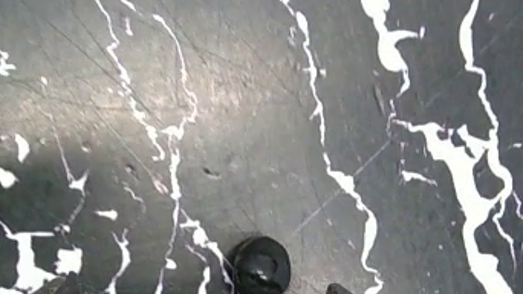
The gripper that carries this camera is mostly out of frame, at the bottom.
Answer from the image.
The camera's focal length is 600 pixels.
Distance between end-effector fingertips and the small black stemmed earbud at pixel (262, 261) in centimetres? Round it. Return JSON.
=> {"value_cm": 2}
